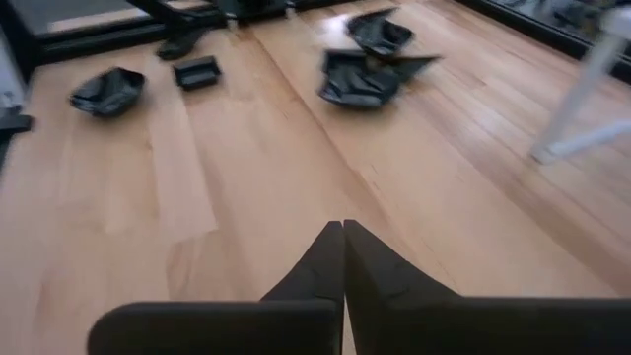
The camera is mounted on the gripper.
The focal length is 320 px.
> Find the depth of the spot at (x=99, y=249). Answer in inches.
10.6 inches
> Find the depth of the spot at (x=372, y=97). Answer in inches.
14.7 inches
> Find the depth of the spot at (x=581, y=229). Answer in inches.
10.6 inches
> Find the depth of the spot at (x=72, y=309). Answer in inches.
9.3 inches
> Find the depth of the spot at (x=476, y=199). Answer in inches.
11.5 inches
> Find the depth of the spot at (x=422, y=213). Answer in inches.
11.2 inches
